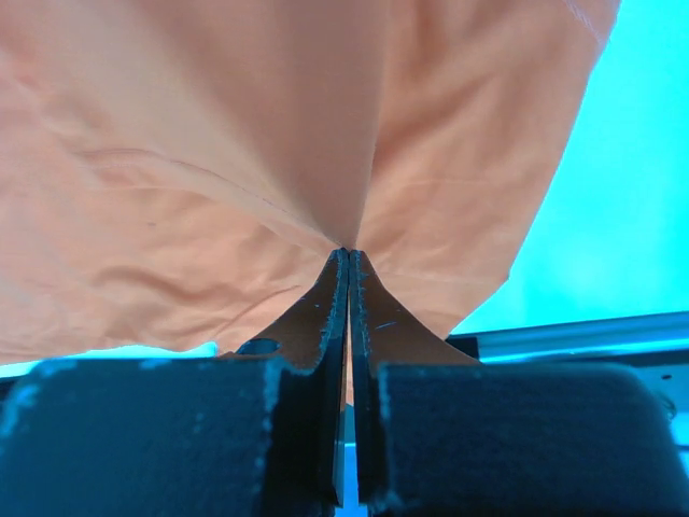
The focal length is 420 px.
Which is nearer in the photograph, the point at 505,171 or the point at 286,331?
the point at 286,331

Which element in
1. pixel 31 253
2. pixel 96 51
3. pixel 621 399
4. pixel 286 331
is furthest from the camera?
pixel 31 253

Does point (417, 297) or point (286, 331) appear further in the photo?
point (417, 297)

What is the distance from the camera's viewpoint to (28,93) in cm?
18.2

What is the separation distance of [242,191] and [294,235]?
0.034 meters

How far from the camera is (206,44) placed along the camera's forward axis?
0.527 ft

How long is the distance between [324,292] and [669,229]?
18.5 centimetres

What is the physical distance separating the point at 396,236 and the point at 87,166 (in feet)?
0.500

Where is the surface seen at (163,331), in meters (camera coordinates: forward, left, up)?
(0.268, 0.119, -0.045)

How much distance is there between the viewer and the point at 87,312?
265 mm

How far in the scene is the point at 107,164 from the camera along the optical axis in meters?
0.196

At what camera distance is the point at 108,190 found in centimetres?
20.7

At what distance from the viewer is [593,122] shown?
17.3 centimetres

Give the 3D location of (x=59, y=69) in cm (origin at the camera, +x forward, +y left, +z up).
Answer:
(17.4, 12.1, 8.0)

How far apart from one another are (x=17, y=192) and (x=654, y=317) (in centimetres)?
35.2

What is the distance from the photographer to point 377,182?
194 mm

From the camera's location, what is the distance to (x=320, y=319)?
0.308 ft

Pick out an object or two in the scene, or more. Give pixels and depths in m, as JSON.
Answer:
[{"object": "orange cloth", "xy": [216, 141], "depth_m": 0.185}]
